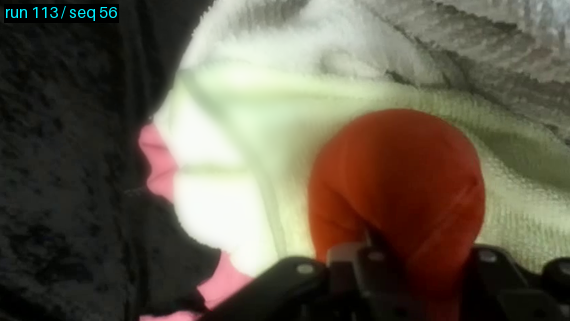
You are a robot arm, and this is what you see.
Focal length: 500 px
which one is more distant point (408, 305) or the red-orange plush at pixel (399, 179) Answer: the red-orange plush at pixel (399, 179)
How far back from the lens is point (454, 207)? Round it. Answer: 13 cm
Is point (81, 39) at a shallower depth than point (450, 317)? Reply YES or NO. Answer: NO
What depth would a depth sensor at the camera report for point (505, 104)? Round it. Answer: 18 cm
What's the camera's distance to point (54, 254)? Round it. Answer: 37 cm
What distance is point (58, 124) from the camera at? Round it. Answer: 32 cm
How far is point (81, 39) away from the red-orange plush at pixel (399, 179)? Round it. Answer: 23 cm
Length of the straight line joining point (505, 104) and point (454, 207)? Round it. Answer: 7 cm
